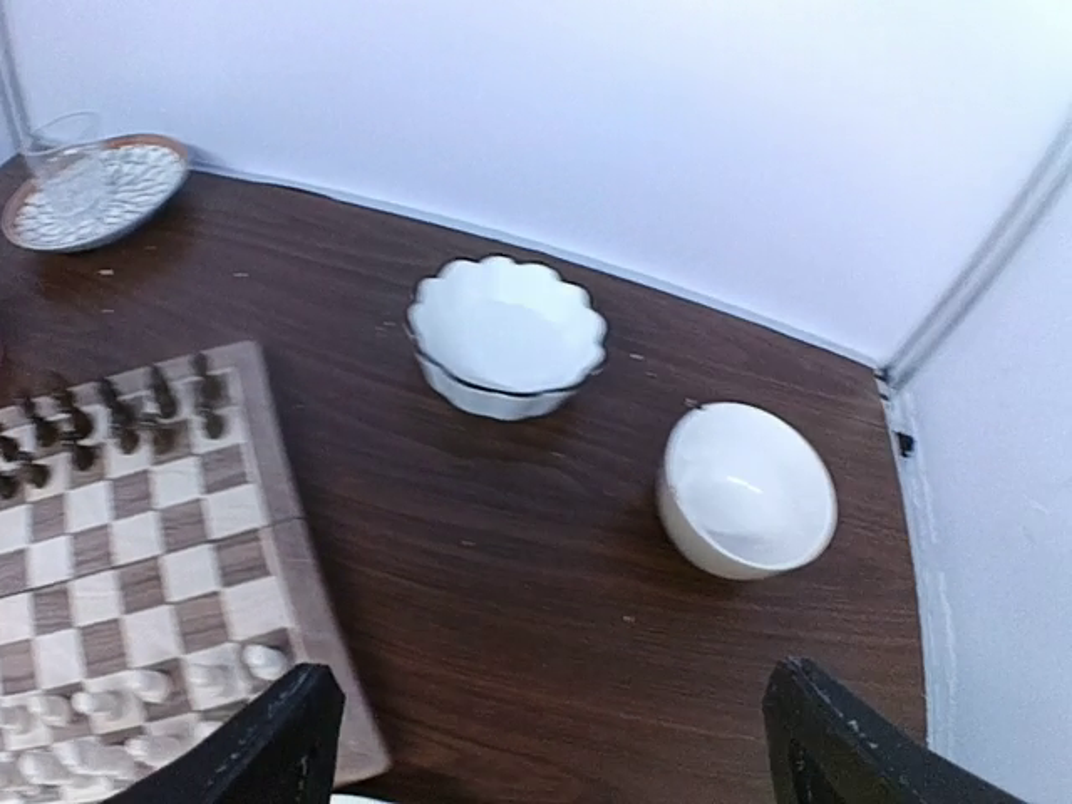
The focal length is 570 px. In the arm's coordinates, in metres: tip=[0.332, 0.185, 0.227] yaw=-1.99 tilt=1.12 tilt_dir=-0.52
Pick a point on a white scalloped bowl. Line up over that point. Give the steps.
White scalloped bowl: at (508, 335)
Spot straight below the gripper: (476, 761)
Error right in the picture: about 0.009 m
Error up in the picture: about 0.297 m
Picture right, in the arm's axes = (cos(yaw), sin(yaw)) = (cos(-1.99), sin(-1.99)) = (-0.407, -0.913)
Picture up, in the arm's axes = (-sin(yaw), cos(yaw)) = (0.913, -0.407)
Move = error right * picture right + error up * picture up = 0.009 * (-0.407, -0.913) + 0.297 * (0.913, -0.407) = (0.267, -0.129) m
Target = tip + move = (0.332, 0.185) + (0.267, -0.129) = (0.599, 0.056) m
Length of the move = sqrt(0.267^2 + (-0.129)^2) = 0.297 m
Already lined up (within 0.02 m)? 0.297 >= 0.02, so no
